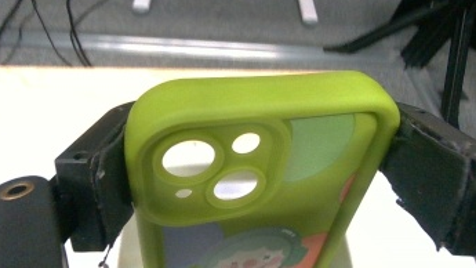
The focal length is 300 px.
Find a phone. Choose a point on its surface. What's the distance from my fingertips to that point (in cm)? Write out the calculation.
Where the fingertips would meet: at (256, 118), depth ≈ 11.2 cm
Phone: at (255, 151), depth ≈ 7.7 cm
Forward = object depth - fingertip depth = 7.7 - 11.2 = -3.5 cm
Right of the fingertips ≈ -0.3 cm
Down from the fingertips ≈ 0.6 cm
Distance = sqrt(forward^2 + right^2 + down^2) = sqrt((-3.5)^2 + (-0.3)^2 + 0.6^2) = 3.6 cm
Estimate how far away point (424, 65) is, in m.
1.277
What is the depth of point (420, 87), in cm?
123.2
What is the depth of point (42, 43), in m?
1.155
